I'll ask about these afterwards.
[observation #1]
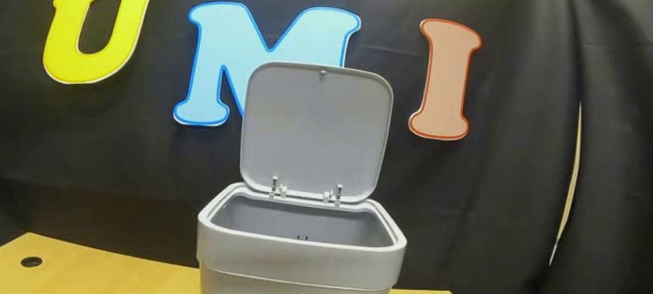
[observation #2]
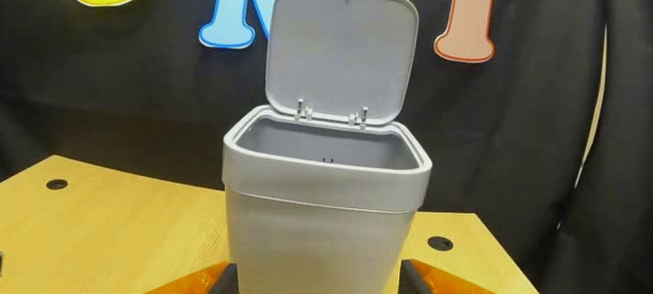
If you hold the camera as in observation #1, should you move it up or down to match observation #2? down
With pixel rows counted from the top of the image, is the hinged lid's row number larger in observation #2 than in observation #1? no
